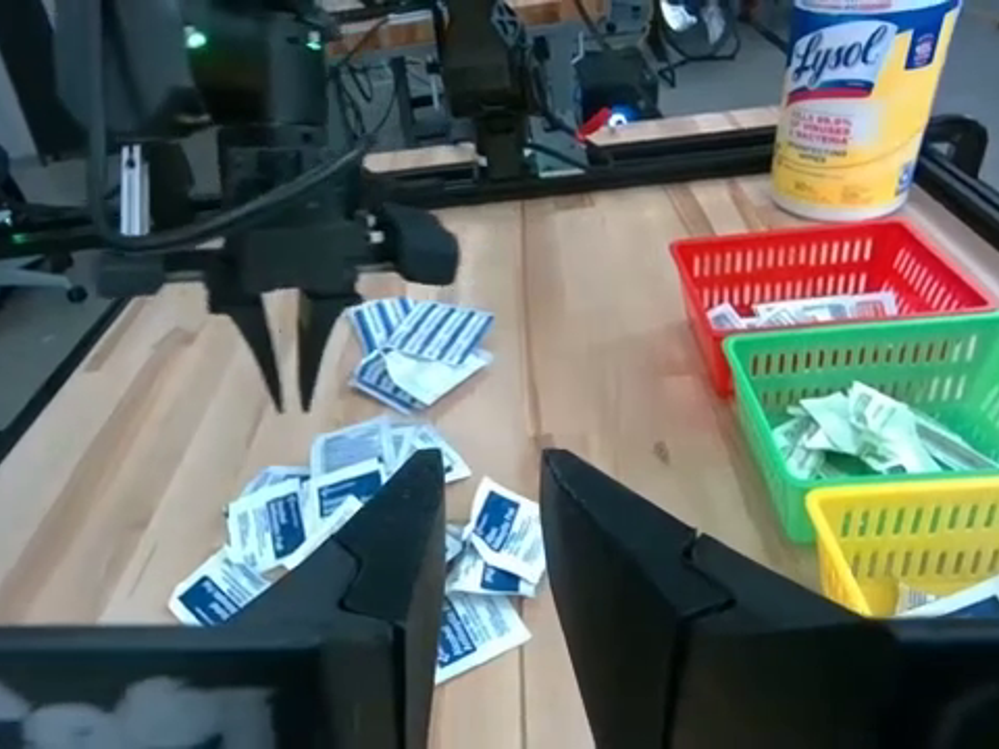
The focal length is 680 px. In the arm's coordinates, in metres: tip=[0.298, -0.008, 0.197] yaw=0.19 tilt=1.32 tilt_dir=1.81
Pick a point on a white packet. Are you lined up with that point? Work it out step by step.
White packet: pixel (483, 631)
Going straight down, the gripper lands: below the picture
Error right in the picture ≈ -0.030 m
Error up in the picture ≈ 0.110 m
Picture right, in the arm's axes = (cos(yaw), sin(yaw)) = (cos(0.19), sin(0.19)) = (0.982, 0.189)
Picture up, in the arm's axes = (-sin(yaw), cos(yaw)) = (-0.189, 0.982)
Move = error right × picture right + error up × picture up = -0.030 × (0.982, 0.189) + 0.110 × (-0.189, 0.982) = (-0.050, 0.102) m
Goal = tip + move = (0.298, -0.008) + (-0.050, 0.102) = (0.248, 0.094) m
Length of the move = √((-0.050)² + 0.102²) = 0.114 m
Lined up (within 0.02 m)? 0.114 ≥ 0.02, so no
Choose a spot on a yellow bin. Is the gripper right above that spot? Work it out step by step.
Yellow bin: pixel (933, 533)
Going straight down, the gripper lands: below the picture
Error right in the picture ≈ 0.168 m
Error up in the picture ≈ 0.114 m
Picture right, in the arm's axes = (cos(yaw), sin(yaw)) = (cos(0.19), sin(0.19)) = (0.982, 0.189)
Picture up, in the arm's axes = (-sin(yaw), cos(yaw)) = (-0.189, 0.982)
Move = error right × picture right + error up × picture up = 0.168 × (0.982, 0.189) + 0.114 × (-0.189, 0.982) = (0.143, 0.144) m
Goal = tip + move = (0.298, -0.008) + (0.143, 0.144) = (0.441, 0.136) m
Length of the move = √(0.143² + 0.144²) = 0.203 m
Lined up (within 0.02 m)? 0.203 ≥ 0.02, so no
